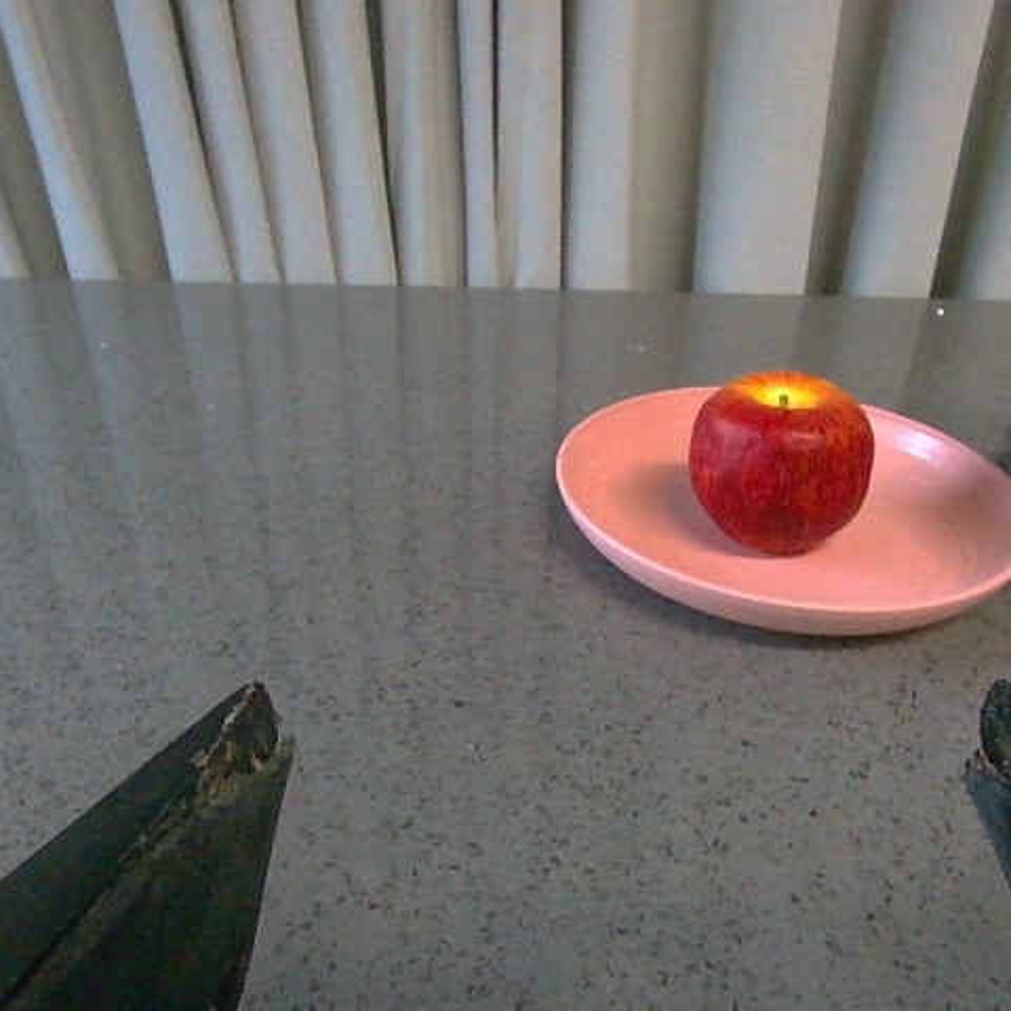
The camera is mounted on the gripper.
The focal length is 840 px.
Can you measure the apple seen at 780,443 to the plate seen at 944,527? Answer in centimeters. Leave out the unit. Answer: 10.3
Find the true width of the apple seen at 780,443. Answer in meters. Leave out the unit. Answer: 0.069
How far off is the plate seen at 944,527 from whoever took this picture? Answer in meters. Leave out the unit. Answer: 0.356
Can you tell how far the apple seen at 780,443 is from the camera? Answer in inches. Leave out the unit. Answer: 12.1
